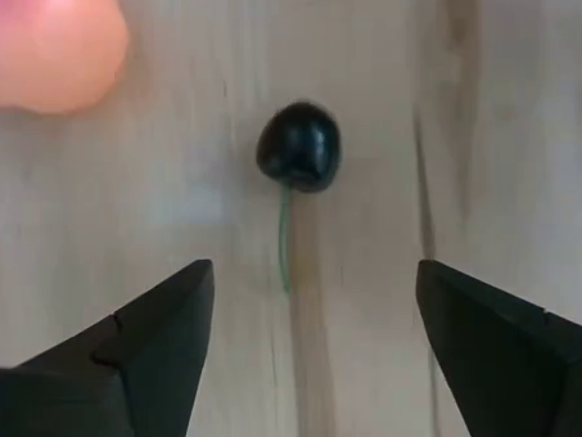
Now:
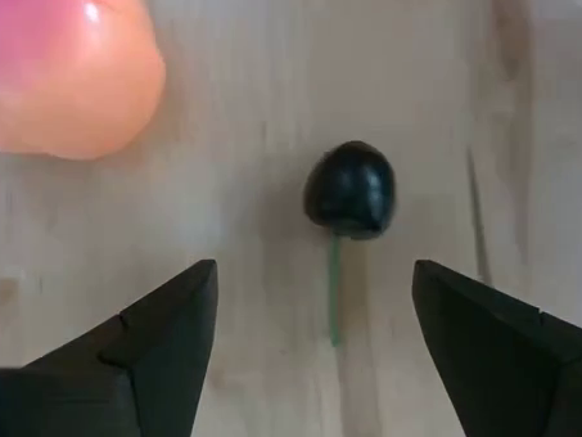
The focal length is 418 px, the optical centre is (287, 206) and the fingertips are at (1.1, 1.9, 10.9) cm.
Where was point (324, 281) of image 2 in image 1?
[276, 230]
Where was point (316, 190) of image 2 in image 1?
[267, 145]
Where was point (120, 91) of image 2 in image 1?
[85, 47]
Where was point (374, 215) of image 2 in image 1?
[318, 168]
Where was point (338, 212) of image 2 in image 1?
[288, 166]
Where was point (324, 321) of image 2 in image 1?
[276, 269]
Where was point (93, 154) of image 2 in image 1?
[65, 109]
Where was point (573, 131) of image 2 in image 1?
[514, 101]
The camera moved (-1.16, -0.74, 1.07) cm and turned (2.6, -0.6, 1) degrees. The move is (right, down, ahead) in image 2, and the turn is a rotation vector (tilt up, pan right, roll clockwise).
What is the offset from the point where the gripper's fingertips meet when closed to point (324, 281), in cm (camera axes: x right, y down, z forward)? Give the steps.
Match in image 1: (276, 230)
Lens distortion: small
Without the rotation = (276, 230) rotated by (-2.6, 0.6, -1) degrees = (281, 249)
Parallax in x = 281 - 324 = -43 px
Pixels from centre = 281 - 287 = -6 px
Depth = (focal length · move right - pixels from centre · move ahead) / parallax = (418 · (-1.16) - (-6) · 1.07) / (-43) = (-484.88 - (-6.42)) / (-43) = -478.46 / (-43) = 11.1 cm
Right of the camera = (x - centre x) · depth / focal length = (324 - 287) · 11.1 / 418 = 1.0 cm
Down from the camera = (y - centre y) · depth / focal length = (281 - 206) · 11.1 / 418 = 2.0 cm
From the fingertips = (right, down, depth) - fingertips = (1.0, 2.0, 11.1) - (1.1, 1.9, 10.9) = (-0.1, 0.1, 0.2) cm
Is that point where the fingertips would close? yes
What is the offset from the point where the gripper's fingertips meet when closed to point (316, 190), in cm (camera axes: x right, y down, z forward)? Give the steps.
Match in image 1: (267, 145)
Lens distortion: small
Without the rotation = (267, 145) rotated by (-2.6, 0.6, -1) degrees = (271, 165)
Parallax in x = 271 - 316 = -45 px
Pixels from centre = 271 - 287 = -16 px
Depth = (focal length · move right - pixels from centre · move ahead) / parallax = (418 · (-1.16) - (-16) · 1.07) / (-45) = (-484.88 - (-17.12)) / (-45) = -467.76 / (-45) = 10.4 cm
Right of the camera = (x - centre x) · depth / focal length = (316 - 287) · 10.4 / 418 = 0.7 cm
Down from the camera = (y - centre y) · depth / focal length = (190 - 206) · 10.4 / 418 = -0.4 cm
From the fingertips = (right, down, depth) - fingertips = (0.7, -0.4, 10.4) - (1.1, 1.9, 10.9) = (-0.4, -2.3, -0.5) cm
Is that point where the fingertips would close? no
